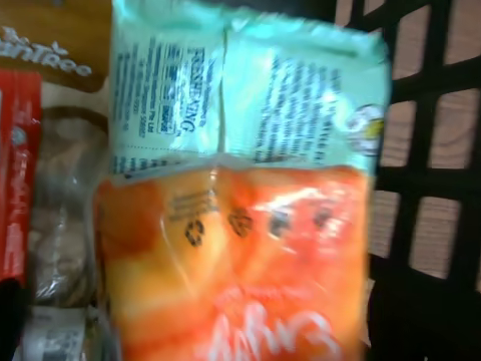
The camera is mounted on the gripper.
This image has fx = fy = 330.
If rows were numbered upward starting from the bottom edge, which of the orange packet seen at column 242, row 262 or the mint-green packet seen at column 252, row 91 would be in a lower-numbered row?
the orange packet
If this image were rotated 180 degrees, which side of the gripper would the brown-and-red PanTree packet seen at column 2, row 150 be on, right or left?
right
Of the statements the brown-and-red PanTree packet seen at column 2, row 150 is nearer or the mint-green packet seen at column 252, row 91 is nearer, regarding closeness to the lens, which one is an error?
the brown-and-red PanTree packet is nearer
If the brown-and-red PanTree packet seen at column 2, row 150 were shoved straight away from the orange packet seen at column 242, row 262, which way would it slide in the camera's view, right or left?
left
A time-of-flight sensor at the camera times light round trips. Which gives the shorter round trip: the brown-and-red PanTree packet seen at column 2, row 150 or the orange packet seen at column 242, row 262?
the orange packet
